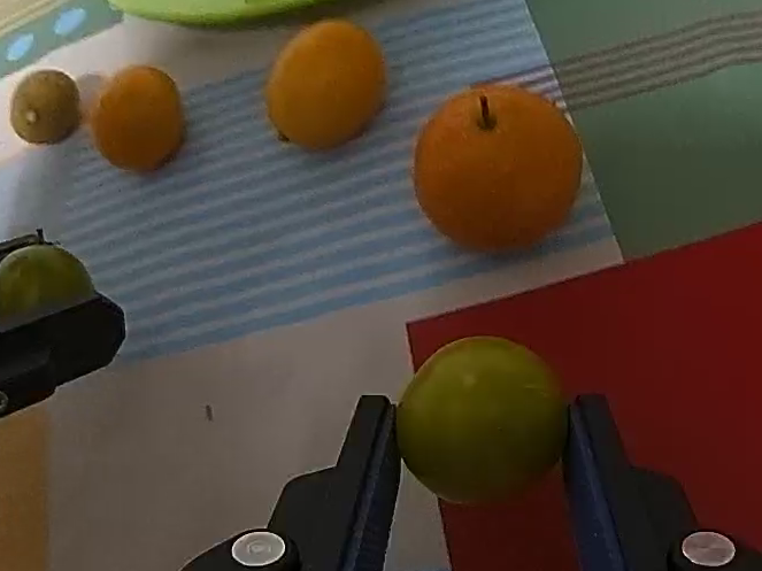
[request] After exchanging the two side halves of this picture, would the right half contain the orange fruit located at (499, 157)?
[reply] No.
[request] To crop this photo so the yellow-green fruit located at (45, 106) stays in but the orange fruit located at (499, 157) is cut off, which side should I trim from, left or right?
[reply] Right.
